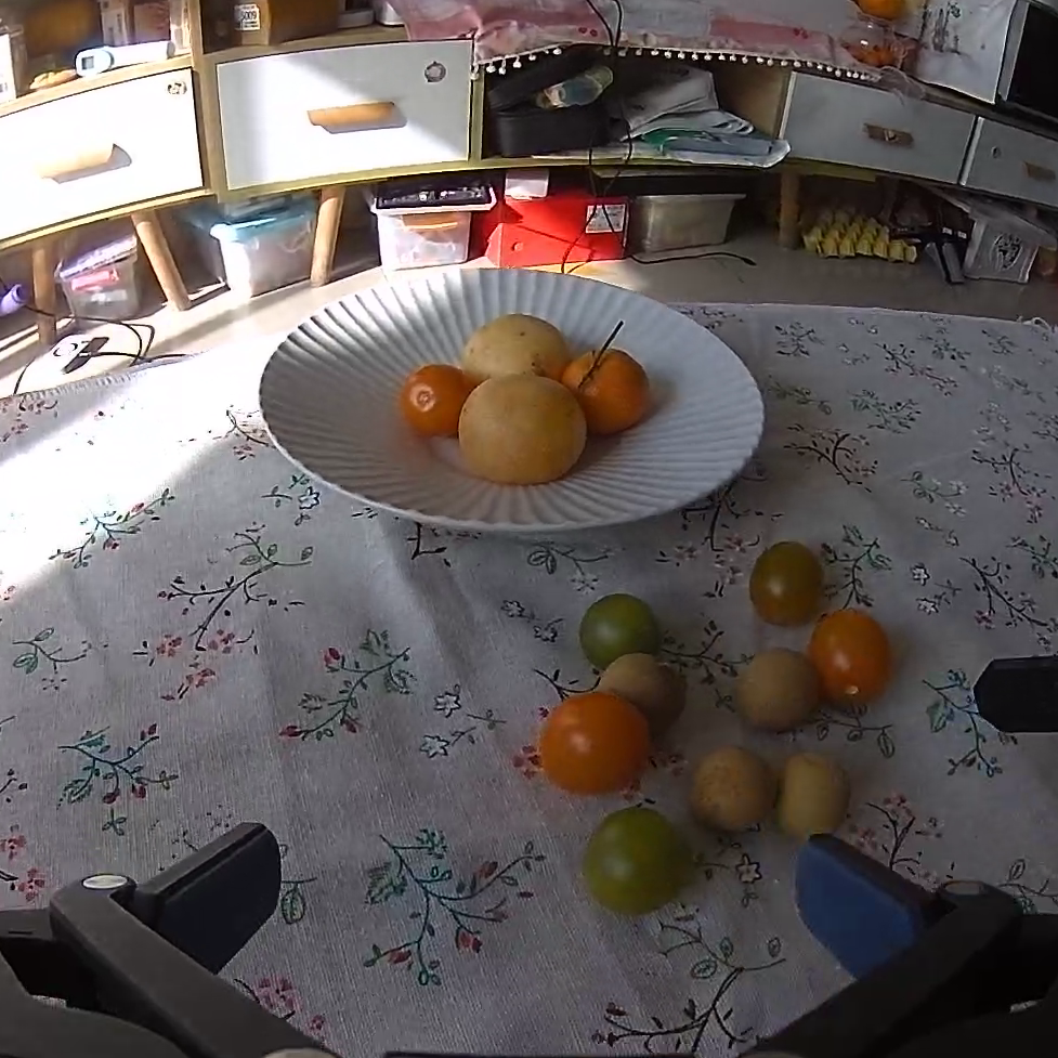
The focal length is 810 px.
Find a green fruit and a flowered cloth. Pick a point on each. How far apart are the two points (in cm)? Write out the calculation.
Green fruit: at (637, 860), depth ~ 19.7 cm
Flowered cloth: at (239, 603), depth ~ 26.4 cm
Gap across the image ~ 14.5 cm
Depth gap = 26.4 - 19.7 = 6.7 cm
Total distance = sqrt(gap across the image**2 + depth gap**2) = sqrt(14.5**2 + 6.7**2) = 16.0 cm
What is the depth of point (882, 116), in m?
1.085
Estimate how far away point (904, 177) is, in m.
1.198
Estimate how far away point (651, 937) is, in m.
0.205
